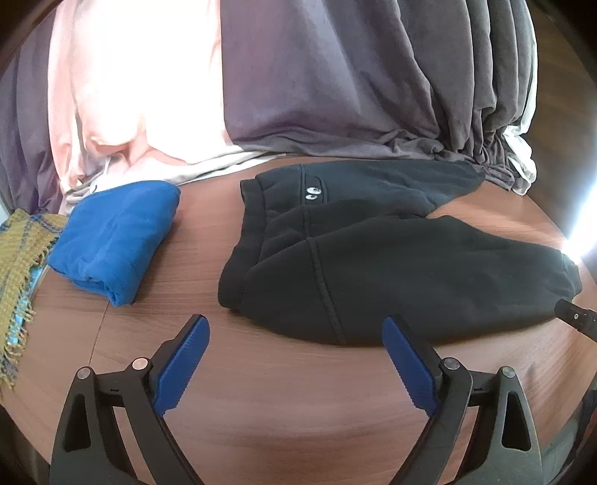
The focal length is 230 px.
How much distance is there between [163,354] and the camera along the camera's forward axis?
73mm

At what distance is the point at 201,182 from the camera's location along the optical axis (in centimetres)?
42.7

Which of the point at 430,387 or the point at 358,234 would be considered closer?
the point at 430,387

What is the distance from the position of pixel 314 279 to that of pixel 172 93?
401mm

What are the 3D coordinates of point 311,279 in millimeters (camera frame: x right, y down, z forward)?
(15, 22, 206)

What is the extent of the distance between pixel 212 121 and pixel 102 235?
330 mm

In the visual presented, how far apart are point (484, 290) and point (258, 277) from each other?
243 millimetres

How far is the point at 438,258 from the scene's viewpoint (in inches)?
8.77

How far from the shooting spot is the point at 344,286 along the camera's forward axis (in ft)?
0.66

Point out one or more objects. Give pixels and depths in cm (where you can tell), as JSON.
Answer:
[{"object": "yellow woven cloth", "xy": [19, 269]}, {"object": "grey curtain", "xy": [335, 81], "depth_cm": 33.7}, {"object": "table", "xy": [298, 403], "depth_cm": 15.4}, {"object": "blue folded cloth", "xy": [115, 235], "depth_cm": 21.1}, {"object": "pink cloth", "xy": [123, 74]}, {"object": "black pants", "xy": [392, 257], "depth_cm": 22.0}]

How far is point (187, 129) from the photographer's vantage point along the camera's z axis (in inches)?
15.12

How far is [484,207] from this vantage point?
0.34 meters

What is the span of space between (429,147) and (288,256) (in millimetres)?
502

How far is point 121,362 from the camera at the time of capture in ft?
0.56

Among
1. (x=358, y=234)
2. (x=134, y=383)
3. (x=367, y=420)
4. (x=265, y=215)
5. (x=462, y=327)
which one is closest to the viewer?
(x=134, y=383)

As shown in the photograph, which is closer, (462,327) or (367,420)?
(367,420)

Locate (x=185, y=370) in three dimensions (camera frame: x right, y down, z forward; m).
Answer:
(-0.045, 0.048, 0.078)

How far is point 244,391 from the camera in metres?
0.16
